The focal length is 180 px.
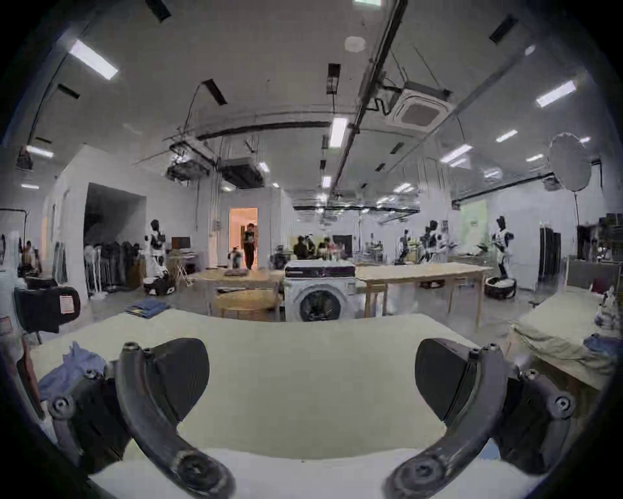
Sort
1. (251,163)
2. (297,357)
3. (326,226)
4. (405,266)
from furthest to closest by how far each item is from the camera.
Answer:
(326,226), (251,163), (405,266), (297,357)

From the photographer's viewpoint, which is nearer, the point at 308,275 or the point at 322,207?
the point at 308,275

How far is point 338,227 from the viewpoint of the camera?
7652 millimetres

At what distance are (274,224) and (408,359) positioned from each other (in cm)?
614.2

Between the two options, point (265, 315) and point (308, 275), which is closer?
point (308, 275)

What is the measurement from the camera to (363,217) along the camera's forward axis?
24.780 ft

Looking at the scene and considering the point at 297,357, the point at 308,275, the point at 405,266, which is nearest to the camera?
the point at 297,357

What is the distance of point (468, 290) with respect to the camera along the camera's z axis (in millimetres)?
2947

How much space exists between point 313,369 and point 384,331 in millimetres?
458

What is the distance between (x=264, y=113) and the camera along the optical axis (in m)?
3.735

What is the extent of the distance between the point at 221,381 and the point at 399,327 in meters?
0.879

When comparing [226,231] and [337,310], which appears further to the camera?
[226,231]

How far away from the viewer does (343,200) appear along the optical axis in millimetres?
7734

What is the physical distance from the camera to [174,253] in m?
4.309

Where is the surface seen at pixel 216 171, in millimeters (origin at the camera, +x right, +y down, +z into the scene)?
(-3139, -2598, 5244)

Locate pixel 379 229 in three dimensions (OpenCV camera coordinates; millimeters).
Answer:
(2866, -848, 7439)

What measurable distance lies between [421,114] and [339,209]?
545.1 cm

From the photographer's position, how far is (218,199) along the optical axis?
5.982 metres

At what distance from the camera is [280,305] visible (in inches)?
68.53

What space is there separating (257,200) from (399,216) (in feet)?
19.362

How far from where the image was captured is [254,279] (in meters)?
1.483

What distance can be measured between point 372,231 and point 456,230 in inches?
135.67

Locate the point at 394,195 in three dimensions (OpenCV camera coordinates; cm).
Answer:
(365.6, -240.8, 741.7)
